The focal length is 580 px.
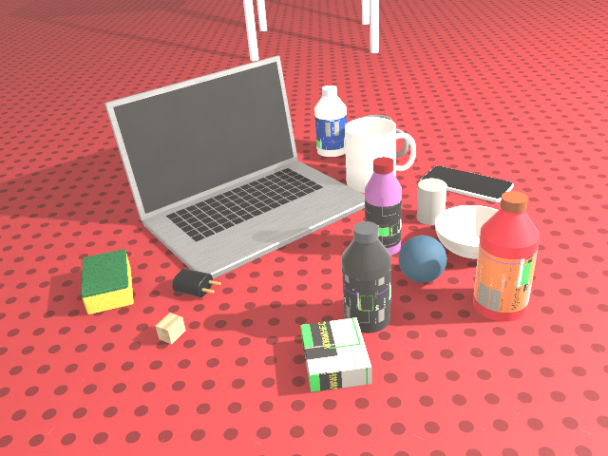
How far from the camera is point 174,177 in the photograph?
3.367 feet

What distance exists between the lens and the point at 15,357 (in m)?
0.76

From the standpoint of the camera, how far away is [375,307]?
727 millimetres

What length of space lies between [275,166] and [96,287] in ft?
1.49

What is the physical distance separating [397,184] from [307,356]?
29.9cm

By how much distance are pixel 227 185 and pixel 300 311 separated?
15.06 inches

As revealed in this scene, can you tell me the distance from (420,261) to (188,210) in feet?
1.44

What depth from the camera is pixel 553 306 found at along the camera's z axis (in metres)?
0.77

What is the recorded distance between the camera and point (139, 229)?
1009 mm

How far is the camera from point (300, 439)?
0.62 meters

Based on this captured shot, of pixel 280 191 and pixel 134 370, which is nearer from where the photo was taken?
pixel 134 370

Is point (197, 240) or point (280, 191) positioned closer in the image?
point (197, 240)

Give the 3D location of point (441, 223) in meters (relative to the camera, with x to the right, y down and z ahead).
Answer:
(0.213, -0.007, 0.903)

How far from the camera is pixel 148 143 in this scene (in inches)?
38.72

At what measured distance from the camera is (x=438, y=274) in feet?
2.62

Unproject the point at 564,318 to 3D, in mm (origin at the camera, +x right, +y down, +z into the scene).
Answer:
(333, 116, 745)

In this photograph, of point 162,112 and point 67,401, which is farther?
point 162,112
